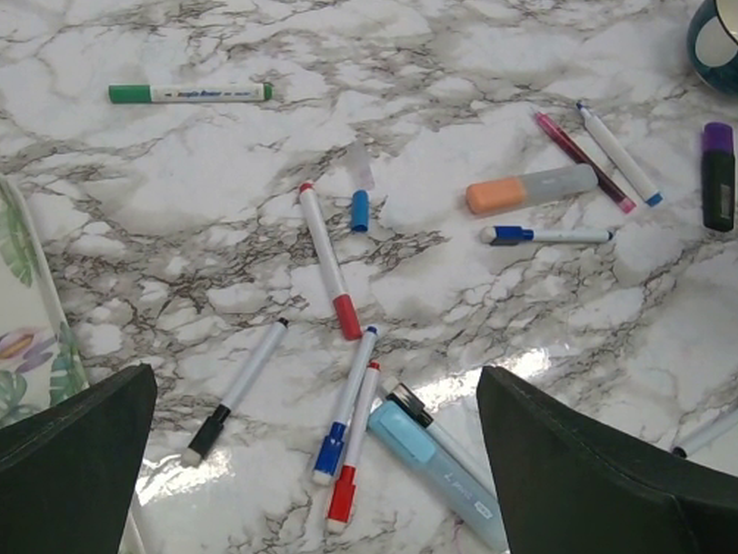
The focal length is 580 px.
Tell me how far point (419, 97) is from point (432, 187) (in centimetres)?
8.9

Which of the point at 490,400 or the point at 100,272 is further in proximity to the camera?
the point at 100,272

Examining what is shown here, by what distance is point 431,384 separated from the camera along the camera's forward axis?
40.0 cm

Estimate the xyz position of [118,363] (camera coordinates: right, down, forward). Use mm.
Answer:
(-162, 56, 360)

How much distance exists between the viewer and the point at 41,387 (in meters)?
0.339

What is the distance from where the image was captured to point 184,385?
36.3cm

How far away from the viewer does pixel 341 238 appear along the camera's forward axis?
0.430 metres

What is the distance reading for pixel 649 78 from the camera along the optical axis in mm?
569

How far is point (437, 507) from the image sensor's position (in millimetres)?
367

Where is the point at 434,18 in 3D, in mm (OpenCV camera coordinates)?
(59, -237, 542)

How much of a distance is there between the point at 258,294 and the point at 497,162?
231mm

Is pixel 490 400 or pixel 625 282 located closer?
pixel 490 400

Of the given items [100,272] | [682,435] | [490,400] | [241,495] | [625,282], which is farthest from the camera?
[625,282]

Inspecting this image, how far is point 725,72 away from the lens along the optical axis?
0.537 metres

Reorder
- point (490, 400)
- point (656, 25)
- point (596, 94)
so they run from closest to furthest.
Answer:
point (490, 400) < point (596, 94) < point (656, 25)

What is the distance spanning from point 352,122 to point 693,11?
16.07 inches

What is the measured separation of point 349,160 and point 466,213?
0.102m

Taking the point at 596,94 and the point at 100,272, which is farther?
the point at 596,94

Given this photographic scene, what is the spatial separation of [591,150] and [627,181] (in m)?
0.040

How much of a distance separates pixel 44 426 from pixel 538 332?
383mm

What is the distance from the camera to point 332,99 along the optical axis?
480 mm

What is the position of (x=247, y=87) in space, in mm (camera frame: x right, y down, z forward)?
(-95, -148, 452)

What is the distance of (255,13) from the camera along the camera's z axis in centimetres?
50.0
